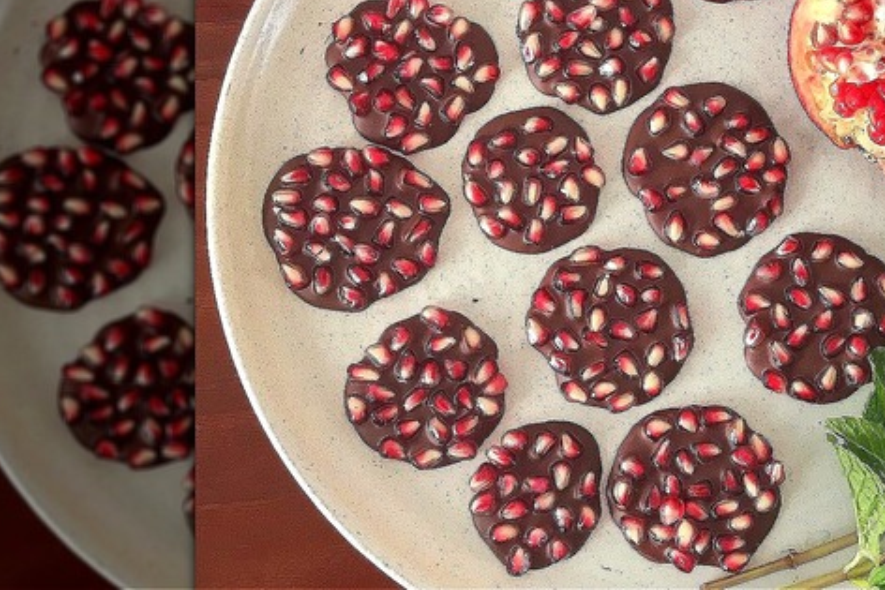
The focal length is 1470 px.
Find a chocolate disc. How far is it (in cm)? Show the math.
Position in the image: (353, 225)
Opposite edges: (265, 229), (447, 221)
Size in pixels = sqrt((447 - 265)**2 + (229 - 221)**2) = 182 px
Physical size ~ 5.2 cm
Distance from the camera = focal length * physical size / size in pixels = 1470 * 5.2 / 182 = 42.0 cm
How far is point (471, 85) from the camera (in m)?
0.423
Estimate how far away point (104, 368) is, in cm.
50.1
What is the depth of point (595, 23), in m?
0.424
